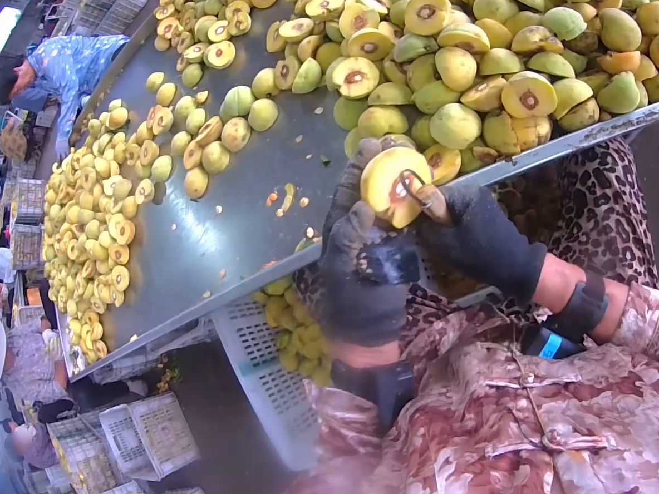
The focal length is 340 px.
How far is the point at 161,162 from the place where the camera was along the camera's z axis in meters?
0.716

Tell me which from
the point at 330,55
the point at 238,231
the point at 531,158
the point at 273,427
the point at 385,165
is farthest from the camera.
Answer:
the point at 273,427

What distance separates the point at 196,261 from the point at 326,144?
0.357 metres

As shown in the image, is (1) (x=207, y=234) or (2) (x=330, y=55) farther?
(1) (x=207, y=234)

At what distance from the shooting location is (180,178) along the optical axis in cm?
70.9

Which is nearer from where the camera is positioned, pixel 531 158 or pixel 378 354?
pixel 378 354

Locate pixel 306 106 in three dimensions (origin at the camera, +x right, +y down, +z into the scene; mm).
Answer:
(-46, -240, 555)

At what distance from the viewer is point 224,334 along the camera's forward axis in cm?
79.9

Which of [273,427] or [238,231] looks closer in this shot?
[238,231]

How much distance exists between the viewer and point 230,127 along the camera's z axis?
59.0 centimetres

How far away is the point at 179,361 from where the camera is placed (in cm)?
119.3

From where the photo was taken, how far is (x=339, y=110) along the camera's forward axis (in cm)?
49.1

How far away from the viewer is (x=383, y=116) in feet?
1.388

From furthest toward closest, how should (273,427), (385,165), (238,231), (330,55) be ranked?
(273,427) → (238,231) → (330,55) → (385,165)

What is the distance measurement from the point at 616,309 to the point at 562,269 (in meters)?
0.063

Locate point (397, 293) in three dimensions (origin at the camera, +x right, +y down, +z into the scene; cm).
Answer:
(6.1, 4.2, 30.3)

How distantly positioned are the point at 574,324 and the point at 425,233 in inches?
6.30

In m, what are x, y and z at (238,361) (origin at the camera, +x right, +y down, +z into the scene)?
(-0.231, 0.273, 0.788)

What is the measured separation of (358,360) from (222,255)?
404mm

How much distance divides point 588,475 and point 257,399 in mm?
781

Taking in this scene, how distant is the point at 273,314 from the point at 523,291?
762 millimetres

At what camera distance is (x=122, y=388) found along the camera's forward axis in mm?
1348

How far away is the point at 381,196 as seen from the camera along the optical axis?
0.283 m
